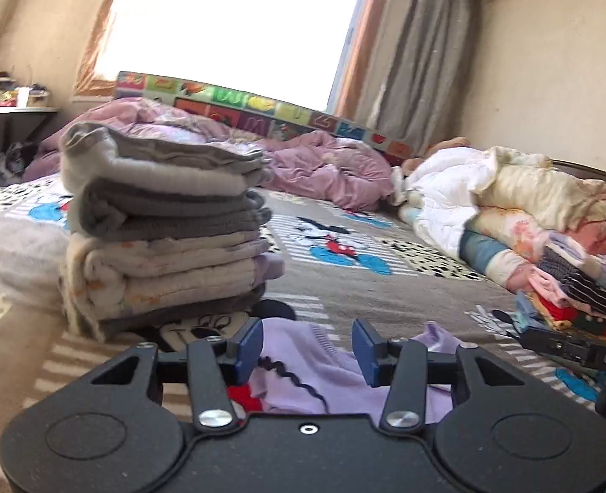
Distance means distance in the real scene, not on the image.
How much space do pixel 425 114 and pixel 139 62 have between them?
5.400 feet

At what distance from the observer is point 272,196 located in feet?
3.741

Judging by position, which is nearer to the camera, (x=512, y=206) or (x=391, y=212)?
(x=512, y=206)

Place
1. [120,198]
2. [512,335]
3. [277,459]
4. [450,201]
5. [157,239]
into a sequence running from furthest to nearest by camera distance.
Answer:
[450,201]
[512,335]
[157,239]
[120,198]
[277,459]

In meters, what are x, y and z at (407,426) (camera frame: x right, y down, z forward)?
(0.022, 0.037, 0.055)

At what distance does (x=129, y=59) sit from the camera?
4.116 feet

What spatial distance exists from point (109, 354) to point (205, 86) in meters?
1.476

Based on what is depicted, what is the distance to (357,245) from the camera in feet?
2.603

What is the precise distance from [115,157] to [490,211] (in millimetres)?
1010

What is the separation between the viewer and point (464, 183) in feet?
3.153

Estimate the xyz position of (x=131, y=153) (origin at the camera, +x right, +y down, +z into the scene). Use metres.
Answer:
(-0.152, -0.083, 0.242)

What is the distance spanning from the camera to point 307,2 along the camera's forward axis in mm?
1434

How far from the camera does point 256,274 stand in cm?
35.3

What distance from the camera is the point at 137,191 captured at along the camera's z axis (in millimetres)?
246

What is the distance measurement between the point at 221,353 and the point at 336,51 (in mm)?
1940

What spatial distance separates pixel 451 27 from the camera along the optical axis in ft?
4.934

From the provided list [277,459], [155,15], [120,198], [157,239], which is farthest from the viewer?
[155,15]

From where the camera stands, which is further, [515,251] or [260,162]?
[515,251]

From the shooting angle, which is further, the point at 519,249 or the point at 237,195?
the point at 519,249

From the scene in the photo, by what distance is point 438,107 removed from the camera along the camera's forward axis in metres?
1.678

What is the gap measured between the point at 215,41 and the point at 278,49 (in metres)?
0.354

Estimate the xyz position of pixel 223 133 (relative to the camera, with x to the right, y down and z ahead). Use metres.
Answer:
(-0.377, -0.532, 1.399)

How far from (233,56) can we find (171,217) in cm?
151.3
